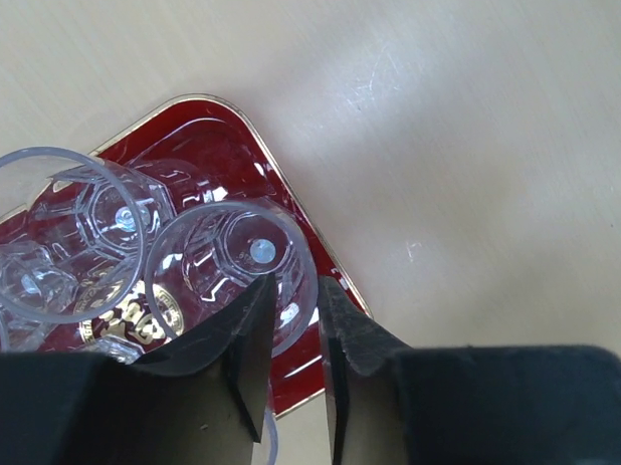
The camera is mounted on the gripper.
### please estimate depth for pixel (540, 271)
Report lengths in centimetres. Answer in JSON.
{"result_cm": 22.4}

### How far is it from pixel (555, 194) over to pixel (4, 399), in centimetres? Answer in JSON.
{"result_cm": 24.7}

### Checking: how far is pixel (256, 26) from my camera right now, in centimetres? Answer in JSON.
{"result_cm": 19.2}

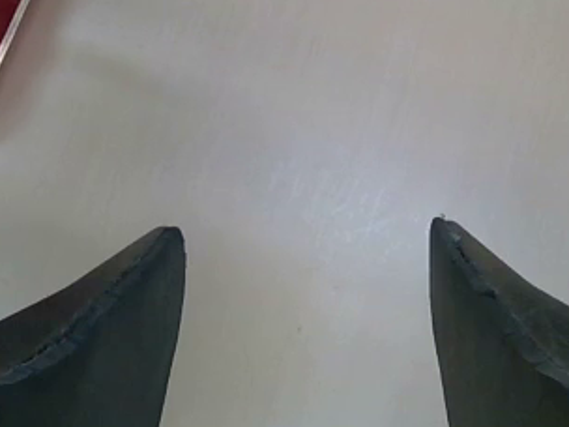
### please estimate depth for pixel (534, 315)
Report lengths in centimetres. Answer in JSON.
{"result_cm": 9.4}

### How far is it from pixel (180, 87) over to pixel (534, 315), in centimetres? Answer in JSON.
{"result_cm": 23.5}

### Checking: how far is pixel (2, 186) from my camera right now, in centimetres? Answer in JSON.
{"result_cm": 30.2}

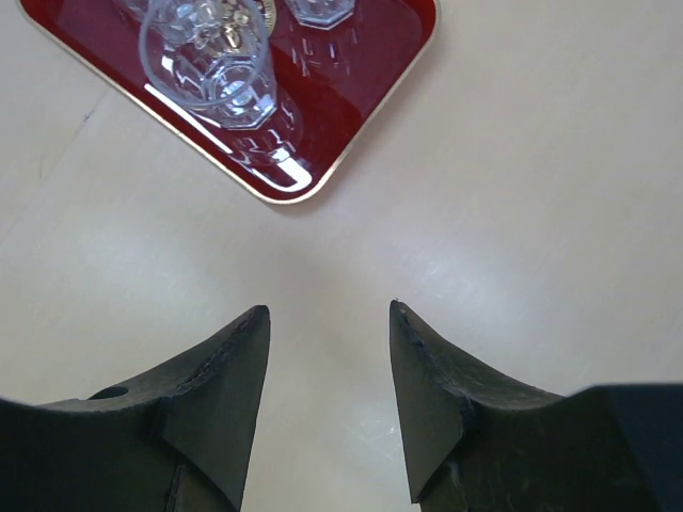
### please estimate depth for pixel (427, 62)
Report lengths in centimetres. Answer in JSON.
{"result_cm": 27.4}

### How far is it from pixel (382, 237) over to pixel (167, 37), in centimetres? Answer in JSON.
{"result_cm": 19.0}

### Checking: how far is pixel (158, 486) from my camera right now, in centimetres? Answer in JSON.
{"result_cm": 6.3}

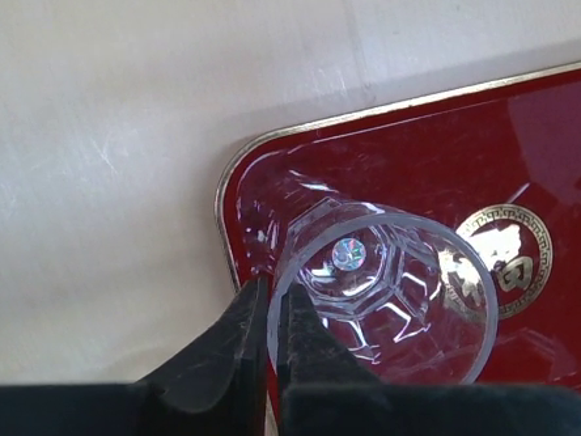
### please estimate depth for pixel (39, 5)
Report lengths in centimetres. Answer in JSON.
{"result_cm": 18.3}

### How far is it from pixel (55, 67) over to pixel (50, 12), in centimetres? Answer in JSON.
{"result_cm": 1.9}

### Checking: how far is pixel (499, 130) from my camera right now, in centimetres? Answer in JSON.
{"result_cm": 21.9}

